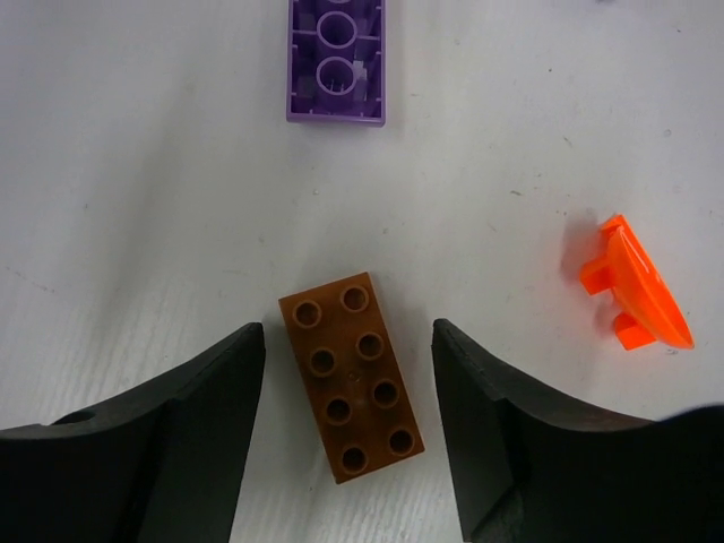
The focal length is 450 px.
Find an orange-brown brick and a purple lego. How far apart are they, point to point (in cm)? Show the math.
Orange-brown brick: at (335, 325), depth ≈ 14.7 cm
Purple lego: at (335, 62), depth ≈ 14.3 cm
Gap across the image ≈ 8.5 cm
Depth gap = 14.7 − 14.3 = 0.4 cm
Straight-line distance = √(gap across the image² + depth gap²) = √(8.5² + 0.4²) = 8.5 cm
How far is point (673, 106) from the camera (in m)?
0.184
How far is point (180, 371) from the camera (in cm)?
10.0
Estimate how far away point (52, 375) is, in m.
0.144
